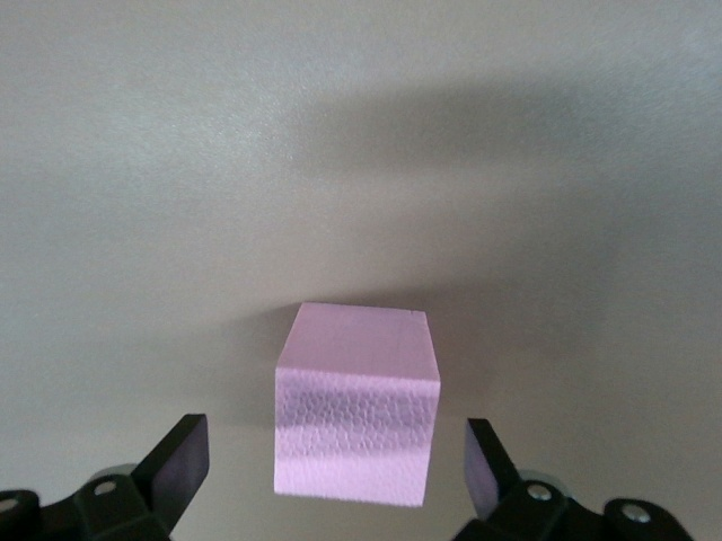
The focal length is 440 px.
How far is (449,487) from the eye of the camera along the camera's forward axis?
0.806 feet

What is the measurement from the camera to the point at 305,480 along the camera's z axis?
0.170m

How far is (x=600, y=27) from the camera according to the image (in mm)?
174

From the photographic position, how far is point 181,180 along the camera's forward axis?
0.197 m

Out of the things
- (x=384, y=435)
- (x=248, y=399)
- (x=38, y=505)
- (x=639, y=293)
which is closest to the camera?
(x=38, y=505)

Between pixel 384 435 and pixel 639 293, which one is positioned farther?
pixel 639 293

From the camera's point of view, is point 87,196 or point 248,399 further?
point 248,399

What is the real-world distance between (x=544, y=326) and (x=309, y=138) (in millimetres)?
143

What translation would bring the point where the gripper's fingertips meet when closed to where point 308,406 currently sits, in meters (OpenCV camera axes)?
(-0.010, -0.015, -0.006)

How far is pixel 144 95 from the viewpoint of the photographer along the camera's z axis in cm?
18.7

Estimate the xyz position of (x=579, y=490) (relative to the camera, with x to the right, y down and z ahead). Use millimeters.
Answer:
(121, 121, 244)

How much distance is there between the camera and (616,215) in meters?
0.197

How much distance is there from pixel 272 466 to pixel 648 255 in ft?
0.727

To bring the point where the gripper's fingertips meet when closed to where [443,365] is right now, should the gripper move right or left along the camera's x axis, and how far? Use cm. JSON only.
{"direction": "right", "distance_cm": 5.1}

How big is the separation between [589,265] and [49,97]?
0.253m

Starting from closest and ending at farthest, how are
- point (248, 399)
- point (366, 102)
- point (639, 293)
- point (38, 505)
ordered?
point (38, 505) → point (366, 102) → point (639, 293) → point (248, 399)

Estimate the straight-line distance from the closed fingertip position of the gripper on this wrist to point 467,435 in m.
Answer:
0.049

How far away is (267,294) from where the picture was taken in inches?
8.39

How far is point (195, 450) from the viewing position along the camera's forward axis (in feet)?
0.461

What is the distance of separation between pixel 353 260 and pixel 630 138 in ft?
0.432

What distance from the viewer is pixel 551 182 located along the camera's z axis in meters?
0.193

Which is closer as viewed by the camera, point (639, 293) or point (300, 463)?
point (300, 463)

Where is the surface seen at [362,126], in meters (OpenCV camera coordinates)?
(-0.001, -0.064, 0.188)

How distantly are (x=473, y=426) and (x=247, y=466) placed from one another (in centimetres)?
15.5

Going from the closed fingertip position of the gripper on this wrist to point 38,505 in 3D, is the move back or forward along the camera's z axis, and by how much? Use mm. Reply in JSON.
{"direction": "back", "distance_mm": 63}

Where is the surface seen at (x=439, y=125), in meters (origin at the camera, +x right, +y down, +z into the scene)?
(0.032, -0.064, 0.187)

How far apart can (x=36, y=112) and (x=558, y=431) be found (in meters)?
0.295
